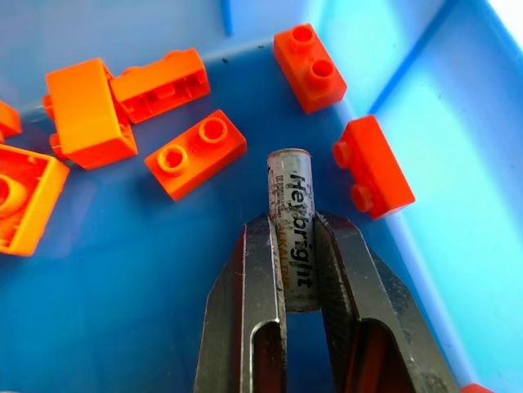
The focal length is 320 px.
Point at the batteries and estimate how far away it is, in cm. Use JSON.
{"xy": [292, 222], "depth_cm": 9.1}
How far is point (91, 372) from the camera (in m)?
0.097
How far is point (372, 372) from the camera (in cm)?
6.1
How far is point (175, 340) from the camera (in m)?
0.099
